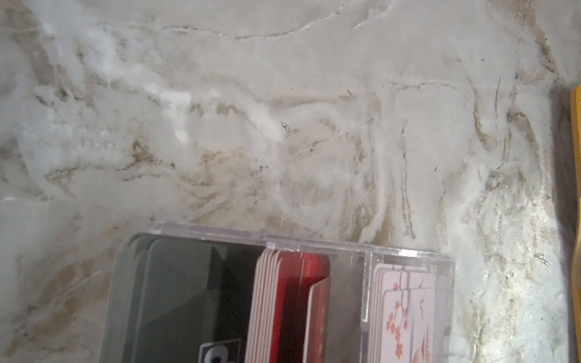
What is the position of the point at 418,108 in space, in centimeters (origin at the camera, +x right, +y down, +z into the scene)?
(6.8, -3.6, 17.2)

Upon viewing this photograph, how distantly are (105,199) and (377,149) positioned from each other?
133 mm

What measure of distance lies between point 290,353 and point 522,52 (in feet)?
0.63

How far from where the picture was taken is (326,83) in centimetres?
17.4

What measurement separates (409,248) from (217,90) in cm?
12.1

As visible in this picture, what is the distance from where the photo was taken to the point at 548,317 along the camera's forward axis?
15.3 centimetres

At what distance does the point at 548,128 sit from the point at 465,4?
3.09 inches

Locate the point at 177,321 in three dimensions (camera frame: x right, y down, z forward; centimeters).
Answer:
(-3.1, 3.6, 9.2)

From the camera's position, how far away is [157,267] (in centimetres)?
9.0

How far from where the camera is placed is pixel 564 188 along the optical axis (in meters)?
0.17

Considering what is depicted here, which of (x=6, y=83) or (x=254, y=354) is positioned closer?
(x=254, y=354)

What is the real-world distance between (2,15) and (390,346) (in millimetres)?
225

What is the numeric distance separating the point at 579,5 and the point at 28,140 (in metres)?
0.30

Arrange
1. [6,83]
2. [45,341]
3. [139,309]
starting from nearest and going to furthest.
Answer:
[139,309] → [45,341] → [6,83]

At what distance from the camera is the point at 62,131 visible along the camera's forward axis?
168mm

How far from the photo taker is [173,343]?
0.299 ft

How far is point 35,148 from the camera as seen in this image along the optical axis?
0.17m

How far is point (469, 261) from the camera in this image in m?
0.16

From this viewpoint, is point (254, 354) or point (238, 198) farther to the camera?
point (238, 198)

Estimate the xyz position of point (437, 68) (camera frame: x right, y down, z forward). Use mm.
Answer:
(80, -56, 176)

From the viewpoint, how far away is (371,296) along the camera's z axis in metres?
0.11

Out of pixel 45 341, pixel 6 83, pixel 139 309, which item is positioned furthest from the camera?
pixel 6 83

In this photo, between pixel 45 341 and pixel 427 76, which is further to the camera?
pixel 427 76
